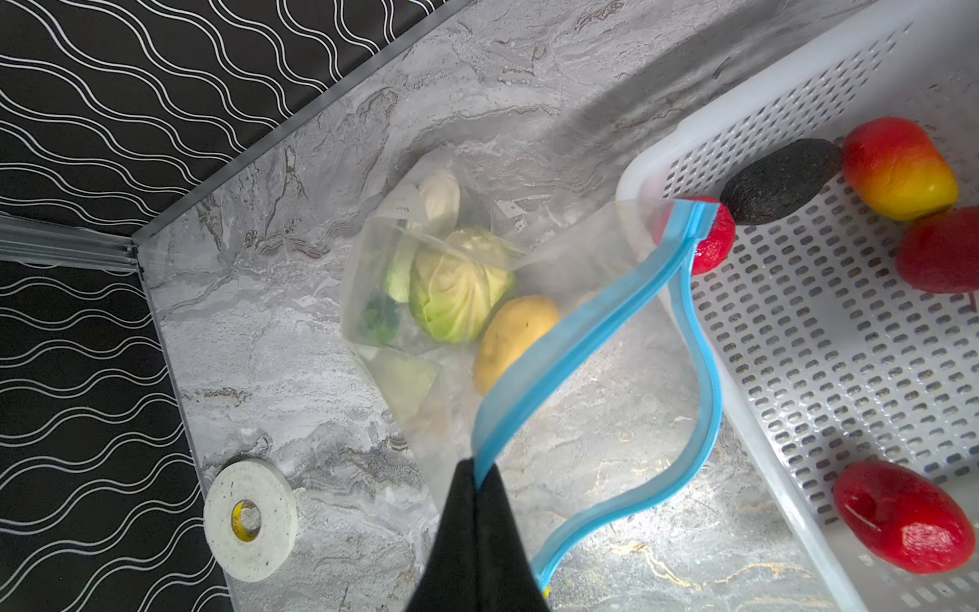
need width of the green cabbage at 457,289
Answer in inches.
Close to 3.0 inches.

What's the z-distance of the green cabbage at 457,289 from the camera in inches?
The camera is 10.4 inches from the green cabbage at 457,289.

